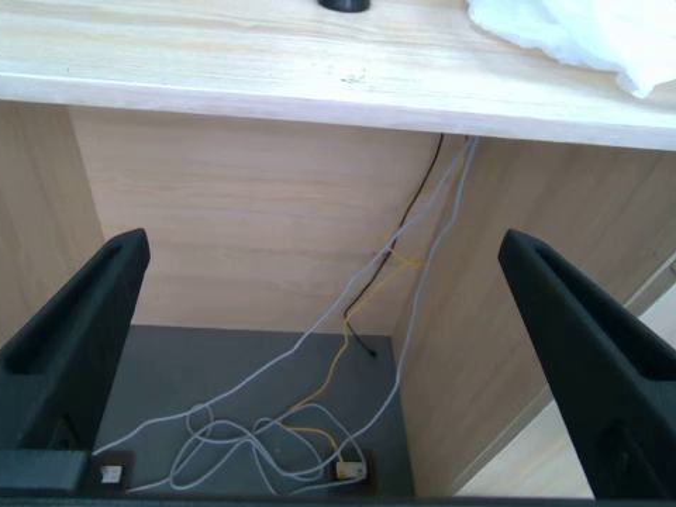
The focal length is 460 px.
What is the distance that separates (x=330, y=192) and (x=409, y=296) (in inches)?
14.76

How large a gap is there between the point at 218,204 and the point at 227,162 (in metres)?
0.11

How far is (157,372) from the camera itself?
1139 millimetres

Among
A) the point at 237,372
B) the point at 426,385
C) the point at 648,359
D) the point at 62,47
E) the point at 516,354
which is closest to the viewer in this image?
the point at 648,359

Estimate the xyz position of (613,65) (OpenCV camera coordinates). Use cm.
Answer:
(19.8, -13.6, 36.4)

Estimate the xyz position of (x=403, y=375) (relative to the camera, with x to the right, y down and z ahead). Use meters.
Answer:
(0.160, 0.303, 1.187)

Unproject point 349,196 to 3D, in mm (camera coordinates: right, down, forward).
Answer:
(22, -116, 973)

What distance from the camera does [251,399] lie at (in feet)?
3.73

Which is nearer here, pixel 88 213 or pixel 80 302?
pixel 80 302

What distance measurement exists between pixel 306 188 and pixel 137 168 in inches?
13.14

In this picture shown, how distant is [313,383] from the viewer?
118.4cm

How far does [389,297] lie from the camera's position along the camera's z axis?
1.19 metres

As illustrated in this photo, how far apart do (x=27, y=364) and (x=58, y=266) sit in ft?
2.76

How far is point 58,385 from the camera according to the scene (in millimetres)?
77

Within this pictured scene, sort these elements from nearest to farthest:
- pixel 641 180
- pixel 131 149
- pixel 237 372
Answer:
pixel 641 180 < pixel 131 149 < pixel 237 372

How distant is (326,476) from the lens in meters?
1.05

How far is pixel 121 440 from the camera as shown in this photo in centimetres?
102.5

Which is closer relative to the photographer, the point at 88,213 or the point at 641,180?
the point at 641,180

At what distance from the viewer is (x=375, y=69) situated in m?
0.35

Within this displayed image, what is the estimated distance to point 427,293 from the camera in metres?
1.07

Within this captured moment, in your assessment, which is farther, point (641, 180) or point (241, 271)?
point (241, 271)

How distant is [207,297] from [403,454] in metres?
0.60

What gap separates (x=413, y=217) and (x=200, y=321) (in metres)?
0.63
